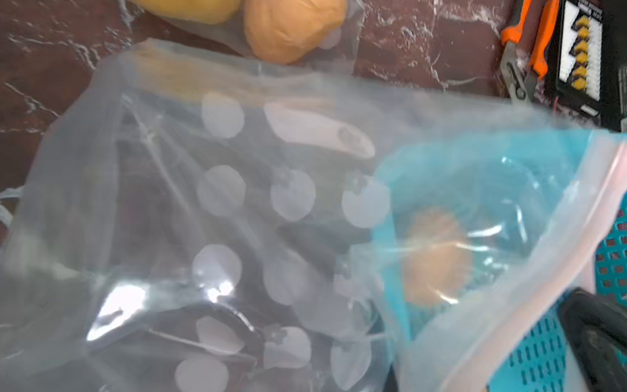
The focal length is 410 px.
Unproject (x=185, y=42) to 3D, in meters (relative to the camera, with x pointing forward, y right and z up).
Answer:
(0.328, -0.092, 0.110)

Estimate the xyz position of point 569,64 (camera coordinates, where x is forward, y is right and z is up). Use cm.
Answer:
(38.8, 28.1, 13.4)

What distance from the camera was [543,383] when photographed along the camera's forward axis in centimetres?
32.3

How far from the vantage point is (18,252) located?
280 mm

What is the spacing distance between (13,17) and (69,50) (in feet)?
0.118

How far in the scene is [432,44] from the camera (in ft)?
1.225

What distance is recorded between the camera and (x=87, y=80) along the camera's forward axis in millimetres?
310

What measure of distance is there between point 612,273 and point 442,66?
23.4cm

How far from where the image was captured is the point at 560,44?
1.275 ft

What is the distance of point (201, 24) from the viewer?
33.0 cm

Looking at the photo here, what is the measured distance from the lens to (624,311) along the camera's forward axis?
5.88 inches

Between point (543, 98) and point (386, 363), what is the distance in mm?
309

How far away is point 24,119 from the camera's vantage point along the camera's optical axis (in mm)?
299

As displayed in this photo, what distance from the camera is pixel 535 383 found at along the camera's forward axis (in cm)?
32.2

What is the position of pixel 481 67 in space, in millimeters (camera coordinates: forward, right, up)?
(381, 170, 123)
